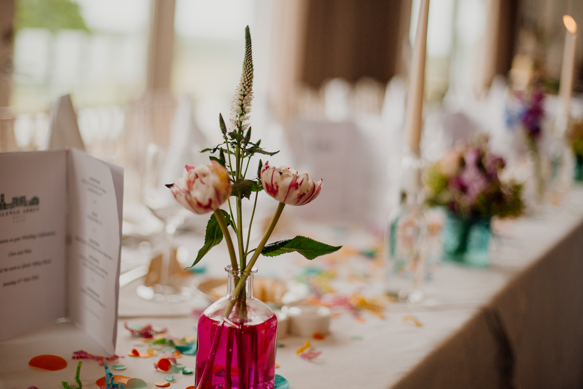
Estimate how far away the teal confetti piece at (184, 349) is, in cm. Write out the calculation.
Edge pixels: (175, 347), (196, 342)
True size ~ 3.4 cm
Size in pixels = sqrt((196 - 175)**2 + (347 - 342)**2) = 22 px
Focal length ~ 510 px
Distance = focal length * true size / size in pixels = 510 * 3.4 / 22 = 78.8 cm
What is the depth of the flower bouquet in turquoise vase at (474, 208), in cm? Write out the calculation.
Edge pixels: (480, 135), (480, 266)
True size ~ 33.7 cm
Size in pixels = 266 - 135 = 131 px
Distance = focal length * true size / size in pixels = 510 * 33.7 / 131 = 131.2 cm
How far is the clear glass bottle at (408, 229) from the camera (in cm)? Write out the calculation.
Edge pixels: (410, 156), (402, 301)
True size ~ 31.8 cm
Size in pixels = sqrt((410 - 402)**2 + (301 - 156)**2) = 145 px
Distance = focal length * true size / size in pixels = 510 * 31.8 / 145 = 111.8 cm
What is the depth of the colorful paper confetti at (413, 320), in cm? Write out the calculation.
Edge pixels: (402, 317), (422, 325)
True size ~ 4.0 cm
Size in pixels = sqrt((422 - 402)**2 + (325 - 317)**2) = 22 px
Distance = focal length * true size / size in pixels = 510 * 4.0 / 22 = 92.7 cm
